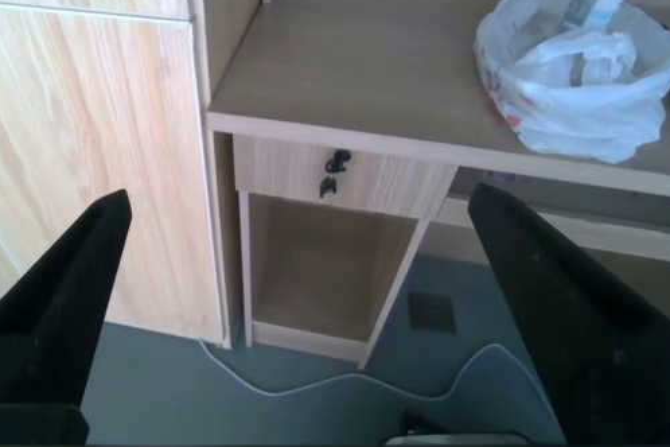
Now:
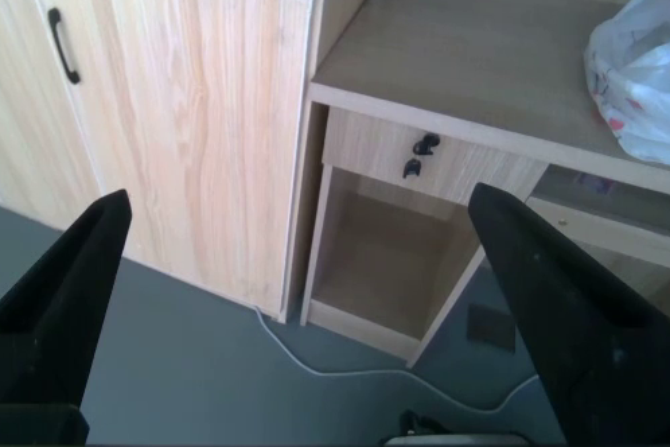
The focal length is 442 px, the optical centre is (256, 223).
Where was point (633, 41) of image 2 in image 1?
[515, 33]
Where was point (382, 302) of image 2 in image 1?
[324, 310]
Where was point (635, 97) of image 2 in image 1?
[528, 95]
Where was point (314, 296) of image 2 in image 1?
[255, 318]
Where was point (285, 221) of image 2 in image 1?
[210, 252]
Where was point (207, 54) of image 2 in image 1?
[89, 93]
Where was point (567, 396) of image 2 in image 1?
on the gripper
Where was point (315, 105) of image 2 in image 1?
[217, 134]
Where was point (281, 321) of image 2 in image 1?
[227, 346]
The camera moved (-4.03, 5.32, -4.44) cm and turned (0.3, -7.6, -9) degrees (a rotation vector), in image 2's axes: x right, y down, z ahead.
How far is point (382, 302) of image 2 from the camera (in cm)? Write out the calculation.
Match in image 1: (324, 310)
Lens distortion: small
With the camera's turn undone = (324, 310) rotated by (-0.3, 7.6, 9) degrees = (370, 329)
Disparity in y = 329 - 302 = 27 px
Pixels from centre = 329 - 223 = 106 px
Depth = (focal length * move down - pixels from centre * move ahead) / disparity = (442 * 5.32 - 106 * (-4.44)) / 27 = (2351.44 - (-470.64)) / 27 = 2822.08 / 27 = 104.5 cm
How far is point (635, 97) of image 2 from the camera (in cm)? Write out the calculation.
Match in image 1: (528, 95)
Lens distortion: small
With the camera's turn undone = (528, 95) rotated by (-0.3, 7.6, 9) degrees = (635, 138)
Disparity in y = 138 - 97 = 41 px
Pixels from centre = 138 - 223 = -85 px
Depth = (focal length * move down - pixels from centre * move ahead) / disparity = (442 * 5.32 - (-85) * (-4.44)) / 41 = (2351.44 - 377.4) / 41 = 1974.04 / 41 = 48.1 cm
